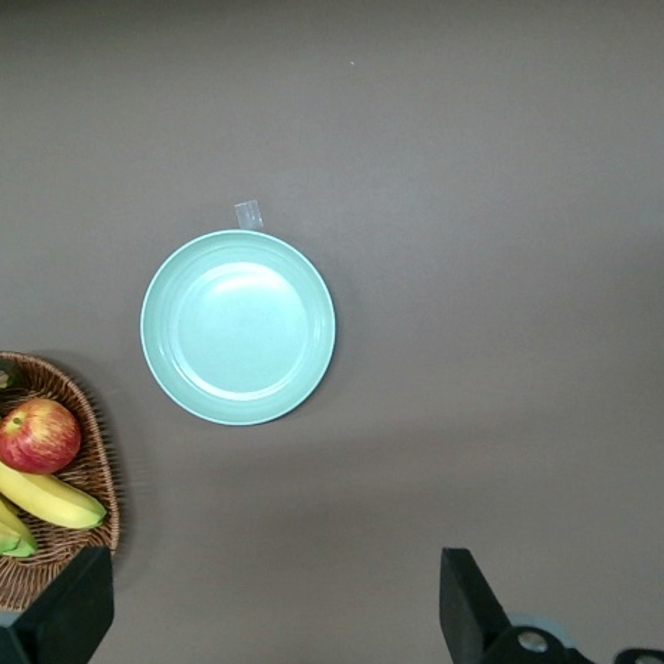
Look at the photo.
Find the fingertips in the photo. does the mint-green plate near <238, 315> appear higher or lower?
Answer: higher
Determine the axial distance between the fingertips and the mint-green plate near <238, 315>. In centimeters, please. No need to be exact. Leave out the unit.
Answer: 42
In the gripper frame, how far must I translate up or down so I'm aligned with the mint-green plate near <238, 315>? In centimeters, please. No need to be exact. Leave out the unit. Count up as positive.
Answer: +6
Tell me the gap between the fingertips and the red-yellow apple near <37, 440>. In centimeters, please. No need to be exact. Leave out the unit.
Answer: 44
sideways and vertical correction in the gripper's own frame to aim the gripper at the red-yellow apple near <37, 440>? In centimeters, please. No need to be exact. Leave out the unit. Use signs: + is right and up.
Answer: -25, -6
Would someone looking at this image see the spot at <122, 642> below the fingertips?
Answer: yes
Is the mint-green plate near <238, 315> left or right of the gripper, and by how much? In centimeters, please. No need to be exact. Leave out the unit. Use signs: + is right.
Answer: -7
